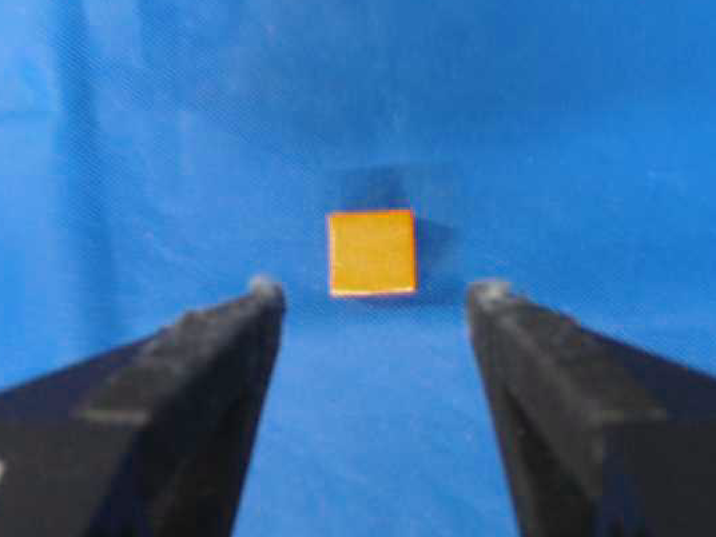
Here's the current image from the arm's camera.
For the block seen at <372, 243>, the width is 0.026 meters.
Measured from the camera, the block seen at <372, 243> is 0.262 meters away.
